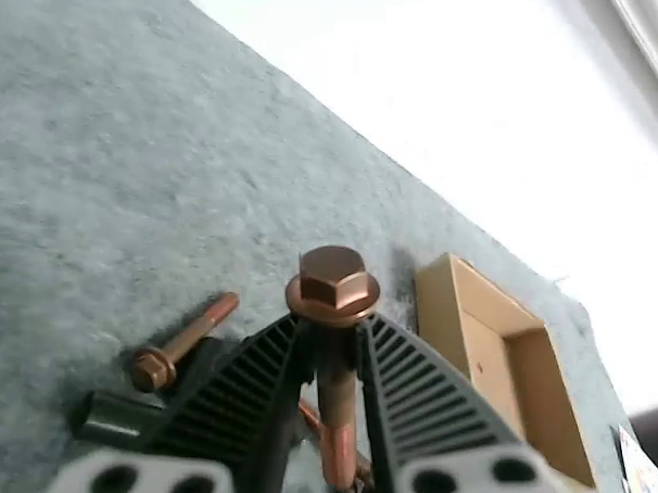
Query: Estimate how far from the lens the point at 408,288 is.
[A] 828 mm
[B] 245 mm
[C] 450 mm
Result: [C] 450 mm
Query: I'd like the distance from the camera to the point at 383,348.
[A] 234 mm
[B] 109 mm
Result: [B] 109 mm
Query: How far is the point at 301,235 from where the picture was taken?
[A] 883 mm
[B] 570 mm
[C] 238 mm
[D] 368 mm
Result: [D] 368 mm
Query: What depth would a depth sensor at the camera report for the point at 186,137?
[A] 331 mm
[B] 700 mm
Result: [A] 331 mm
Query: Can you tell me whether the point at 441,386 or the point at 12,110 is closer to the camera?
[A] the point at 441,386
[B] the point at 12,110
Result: [A] the point at 441,386
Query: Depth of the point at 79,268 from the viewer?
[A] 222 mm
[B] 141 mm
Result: [A] 222 mm
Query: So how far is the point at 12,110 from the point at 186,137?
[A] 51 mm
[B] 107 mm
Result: [B] 107 mm
